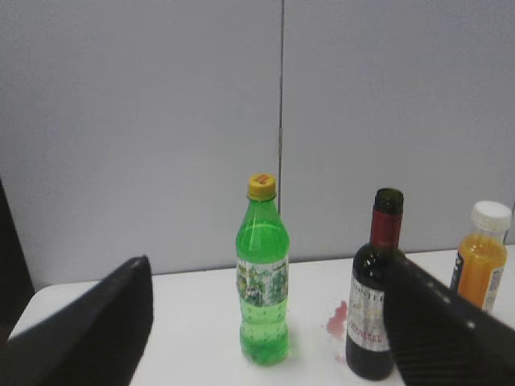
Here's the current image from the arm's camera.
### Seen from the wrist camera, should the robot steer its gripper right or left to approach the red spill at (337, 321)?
right

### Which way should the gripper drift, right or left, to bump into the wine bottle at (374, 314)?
right

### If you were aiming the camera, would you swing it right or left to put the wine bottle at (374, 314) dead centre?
right

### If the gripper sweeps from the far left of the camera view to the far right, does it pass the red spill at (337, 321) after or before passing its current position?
after

